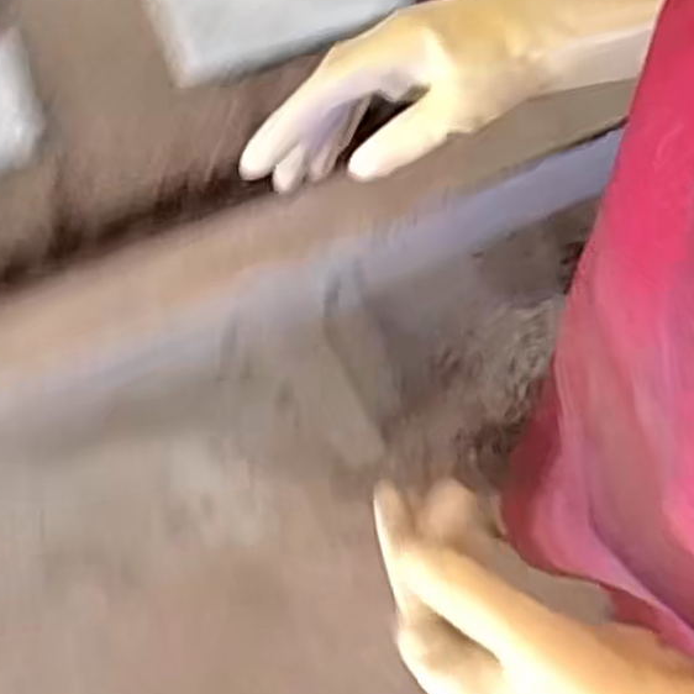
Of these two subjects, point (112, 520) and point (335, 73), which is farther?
point (112, 520)

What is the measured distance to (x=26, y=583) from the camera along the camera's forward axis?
1.358m

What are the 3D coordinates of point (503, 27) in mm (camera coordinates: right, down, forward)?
(77, -158, 464)

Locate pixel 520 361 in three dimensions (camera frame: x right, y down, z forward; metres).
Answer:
(0.255, 0.019, 1.426)

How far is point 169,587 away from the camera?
1.383 meters

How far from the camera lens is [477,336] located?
1394mm

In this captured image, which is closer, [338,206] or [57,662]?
[338,206]

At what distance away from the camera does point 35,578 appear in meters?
1.356

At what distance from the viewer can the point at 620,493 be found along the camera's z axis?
43.1 centimetres

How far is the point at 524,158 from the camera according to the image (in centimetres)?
60.8

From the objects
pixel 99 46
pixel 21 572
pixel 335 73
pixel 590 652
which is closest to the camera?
pixel 590 652

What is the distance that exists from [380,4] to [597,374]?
0.350 m

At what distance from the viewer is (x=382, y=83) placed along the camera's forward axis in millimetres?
479

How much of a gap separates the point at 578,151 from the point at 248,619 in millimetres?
948

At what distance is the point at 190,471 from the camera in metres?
1.375

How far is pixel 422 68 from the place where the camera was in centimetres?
47.2

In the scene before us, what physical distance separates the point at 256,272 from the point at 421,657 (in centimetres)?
27.0

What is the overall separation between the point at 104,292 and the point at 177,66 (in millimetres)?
163

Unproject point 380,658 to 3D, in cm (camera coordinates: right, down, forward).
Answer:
(5.1, 40.7, 137.7)

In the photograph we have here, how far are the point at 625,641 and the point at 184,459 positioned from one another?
1.016 metres

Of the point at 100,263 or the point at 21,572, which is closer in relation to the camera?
the point at 100,263

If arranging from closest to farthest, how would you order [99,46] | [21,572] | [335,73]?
[335,73]
[99,46]
[21,572]

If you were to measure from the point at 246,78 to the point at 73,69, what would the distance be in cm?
11.7
